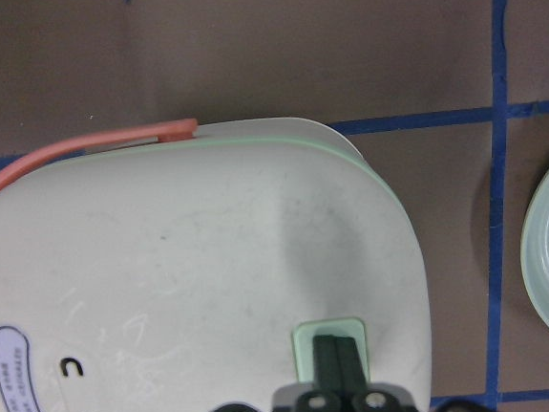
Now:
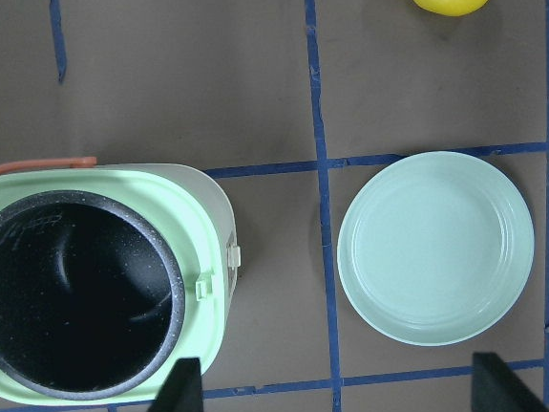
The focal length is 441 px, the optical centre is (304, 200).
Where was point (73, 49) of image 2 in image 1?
out of view
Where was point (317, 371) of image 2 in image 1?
[469, 384]
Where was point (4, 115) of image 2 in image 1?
[52, 51]
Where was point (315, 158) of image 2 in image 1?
[490, 103]
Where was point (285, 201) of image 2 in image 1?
[441, 166]
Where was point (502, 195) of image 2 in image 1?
out of view
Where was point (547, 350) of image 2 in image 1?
out of view
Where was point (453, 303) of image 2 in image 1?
out of view
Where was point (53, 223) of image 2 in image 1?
hidden
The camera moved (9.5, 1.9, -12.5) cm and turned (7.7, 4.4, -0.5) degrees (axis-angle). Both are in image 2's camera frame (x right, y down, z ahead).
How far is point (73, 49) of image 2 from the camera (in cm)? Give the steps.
In image 1: out of view, so can't triangulate
Estimated depth ≈ 42.5 cm
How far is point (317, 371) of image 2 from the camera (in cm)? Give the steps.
In image 1: (469, 384)
Lens distortion: small
With the camera's turn undone = (469, 384) rotated by (-7.7, -4.4, 0.5) degrees = (439, 454)
Disparity in x = 439 − 317 = 122 px
Pixels from centre = 439 − 304 = 135 px
Depth = (focal length × move right − pixels from centre × move ahead) ÷ disparity = (441 × 9.5 − 135 × (-12.5)) ÷ 122 = (4189.5 − (-1687.5)) ÷ 122 = 5877 ÷ 122 = 48.2 cm
